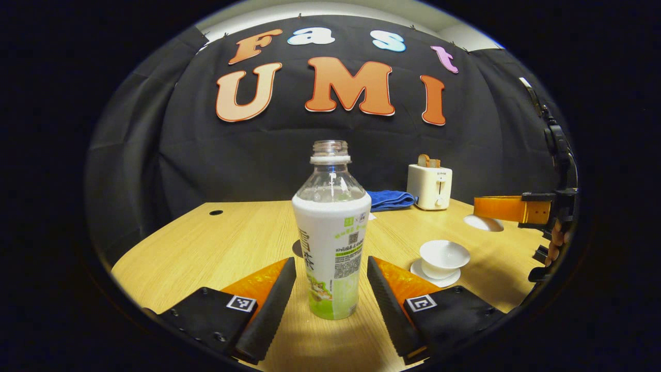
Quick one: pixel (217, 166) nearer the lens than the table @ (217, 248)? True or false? false
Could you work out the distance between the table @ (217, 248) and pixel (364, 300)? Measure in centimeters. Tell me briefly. Measured in 3D, the distance from the table @ (217, 248) to pixel (364, 300) is 33.6 cm.
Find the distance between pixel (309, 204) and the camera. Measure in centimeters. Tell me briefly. The distance from the camera to pixel (309, 204) is 10.6 cm.
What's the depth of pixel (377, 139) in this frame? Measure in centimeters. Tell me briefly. The camera sees pixel (377, 139) at a depth of 62.8 cm.
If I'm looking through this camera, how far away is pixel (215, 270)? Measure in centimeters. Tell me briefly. Along the camera's viewing axis, pixel (215, 270) is 21.9 cm out.
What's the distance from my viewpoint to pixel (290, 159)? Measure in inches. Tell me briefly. Pixel (290, 159) appears at a camera distance of 24.8 in.
